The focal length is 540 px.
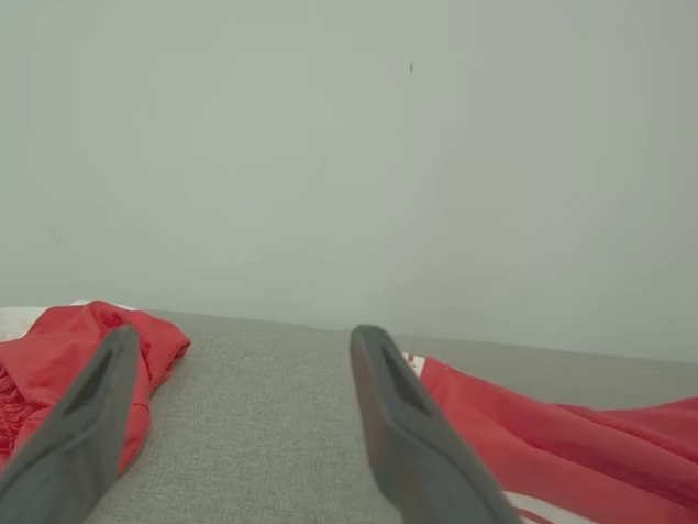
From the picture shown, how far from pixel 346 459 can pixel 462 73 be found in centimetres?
45.4

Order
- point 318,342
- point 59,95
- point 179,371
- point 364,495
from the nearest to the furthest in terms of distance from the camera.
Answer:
1. point 364,495
2. point 179,371
3. point 318,342
4. point 59,95

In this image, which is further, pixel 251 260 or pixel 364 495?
pixel 251 260

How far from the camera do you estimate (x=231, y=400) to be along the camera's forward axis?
0.348m

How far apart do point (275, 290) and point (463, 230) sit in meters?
0.228

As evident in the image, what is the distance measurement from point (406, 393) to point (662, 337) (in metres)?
0.731

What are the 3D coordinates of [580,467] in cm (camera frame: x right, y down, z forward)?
(11.3, 10.1, 27.4)

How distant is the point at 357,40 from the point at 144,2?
0.750 feet

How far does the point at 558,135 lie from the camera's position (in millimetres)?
644

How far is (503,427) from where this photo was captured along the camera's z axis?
0.296m

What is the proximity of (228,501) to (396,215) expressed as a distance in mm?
438

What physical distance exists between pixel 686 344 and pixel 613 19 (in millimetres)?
389

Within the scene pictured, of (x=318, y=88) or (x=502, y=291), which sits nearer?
(x=318, y=88)

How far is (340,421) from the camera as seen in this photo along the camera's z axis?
0.344 m

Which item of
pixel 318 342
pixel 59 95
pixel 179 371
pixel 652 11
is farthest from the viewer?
pixel 652 11

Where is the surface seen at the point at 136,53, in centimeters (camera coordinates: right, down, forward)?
(-22.8, -22.8, 57.1)

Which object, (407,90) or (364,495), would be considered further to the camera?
(407,90)

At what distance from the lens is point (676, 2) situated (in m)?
0.625

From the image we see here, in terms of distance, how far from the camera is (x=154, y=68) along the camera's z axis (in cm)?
57.7

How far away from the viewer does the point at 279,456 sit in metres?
0.300

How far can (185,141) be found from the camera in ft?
1.962

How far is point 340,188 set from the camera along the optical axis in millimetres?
630

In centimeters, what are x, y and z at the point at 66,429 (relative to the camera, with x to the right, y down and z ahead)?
(-4.2, 2.5, 7.2)
